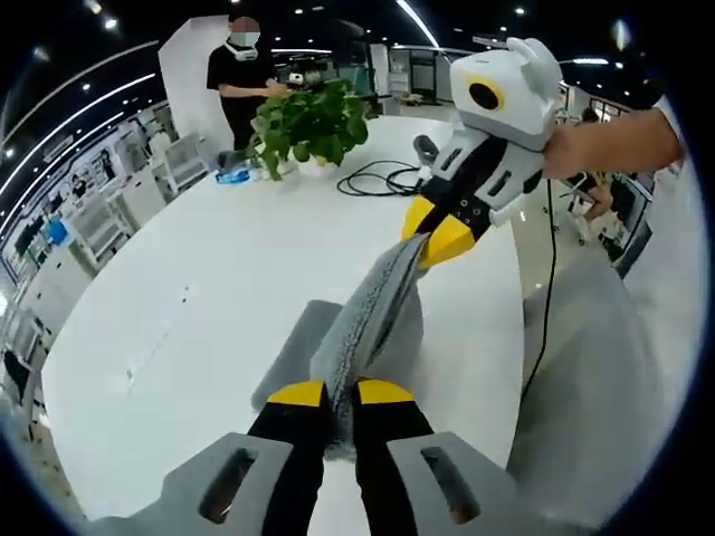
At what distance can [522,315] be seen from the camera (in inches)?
12.32

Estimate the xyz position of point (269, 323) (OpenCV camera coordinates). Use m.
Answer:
(-0.125, 0.078, 0.350)

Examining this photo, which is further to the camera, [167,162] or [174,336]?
[167,162]

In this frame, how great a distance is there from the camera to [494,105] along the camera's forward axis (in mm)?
116

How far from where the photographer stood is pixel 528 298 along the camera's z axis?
1.079 feet

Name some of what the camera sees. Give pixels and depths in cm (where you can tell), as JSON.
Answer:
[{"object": "person", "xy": [240, 77]}, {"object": "white table", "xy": [202, 290], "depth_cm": 40.8}, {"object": "grey towel", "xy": [360, 325], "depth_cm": 11.8}, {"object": "potted plant", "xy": [307, 122], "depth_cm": 52.5}]

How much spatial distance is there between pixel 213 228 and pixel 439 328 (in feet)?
1.94

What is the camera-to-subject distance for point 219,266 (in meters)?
0.45

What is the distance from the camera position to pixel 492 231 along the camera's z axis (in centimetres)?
46.0

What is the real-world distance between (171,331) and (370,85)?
1919mm

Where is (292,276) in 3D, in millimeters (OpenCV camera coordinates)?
(-104, 6, 415)

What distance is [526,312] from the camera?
317 millimetres

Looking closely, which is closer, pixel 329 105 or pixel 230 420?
pixel 230 420

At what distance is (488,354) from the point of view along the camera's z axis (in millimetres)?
280

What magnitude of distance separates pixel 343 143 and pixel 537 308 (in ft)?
1.90

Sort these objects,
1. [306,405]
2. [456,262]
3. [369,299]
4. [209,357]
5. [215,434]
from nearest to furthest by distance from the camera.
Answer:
1. [306,405]
2. [369,299]
3. [215,434]
4. [209,357]
5. [456,262]

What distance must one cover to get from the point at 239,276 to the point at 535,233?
2459mm

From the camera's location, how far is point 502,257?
403 mm
